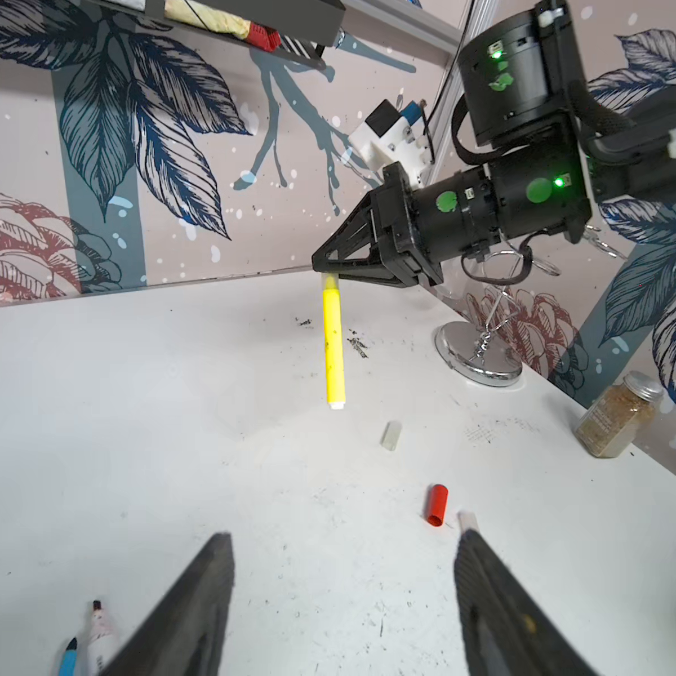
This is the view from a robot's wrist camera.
The yellow pen @ (334, 345) sits 242 mm from the gripper's fingertips.
The gap from the gripper tips to the red cap @ (436, 505) is around 325 mm.
